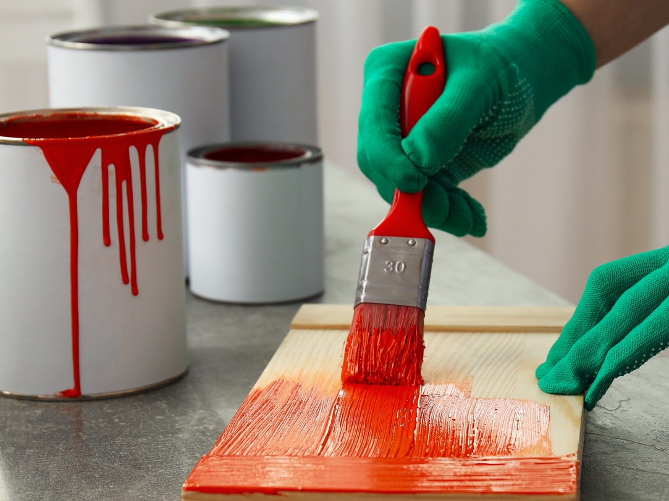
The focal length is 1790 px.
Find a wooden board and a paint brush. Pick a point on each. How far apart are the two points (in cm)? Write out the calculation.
Wooden board: at (404, 456), depth ≈ 79.9 cm
Paint brush: at (396, 255), depth ≈ 92.5 cm
Difference in the image plane ≈ 8.7 cm
Depth difference = 92.5 - 79.9 = 12.6 cm
Distance = √(difference in the image plane² + depth difference²) = √(8.7² + 12.6²) = 15.3 cm
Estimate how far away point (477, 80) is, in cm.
101.7
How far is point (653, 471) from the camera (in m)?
0.838
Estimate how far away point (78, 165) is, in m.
0.893
